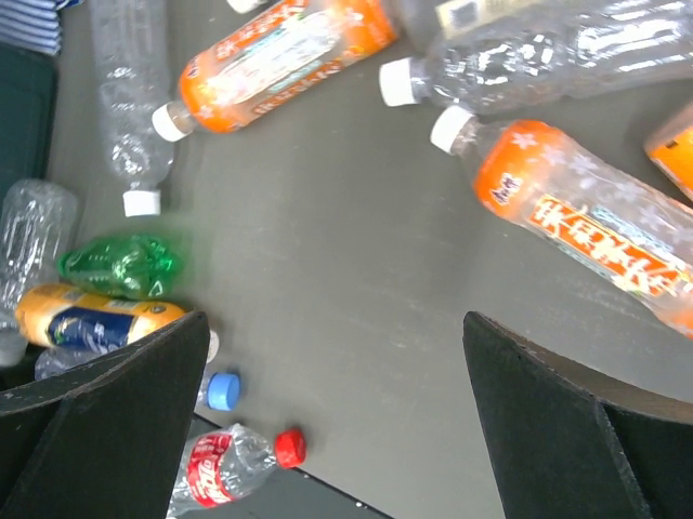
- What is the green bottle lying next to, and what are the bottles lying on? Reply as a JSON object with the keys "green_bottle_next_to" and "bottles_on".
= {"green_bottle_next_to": "a bottle with an orange and dark blue label", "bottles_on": "a grey surface"}
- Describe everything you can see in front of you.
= Many plastic bottles lie scattered around the edges of a plain grey surface, some clear and unlabelled and others with bright labels or tinted plastic. Two dark gripper fingers reach in from the bottom corners. At the left edge there is also a dark green object and something blue and ridged in the corner.
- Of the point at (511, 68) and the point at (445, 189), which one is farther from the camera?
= point at (445, 189)
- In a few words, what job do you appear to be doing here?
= Picking up or sorting plastic bottles
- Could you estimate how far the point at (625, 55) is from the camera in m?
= 0.24
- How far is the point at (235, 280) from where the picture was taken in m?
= 0.40
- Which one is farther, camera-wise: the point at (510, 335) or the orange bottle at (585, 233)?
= orange bottle at (585, 233)
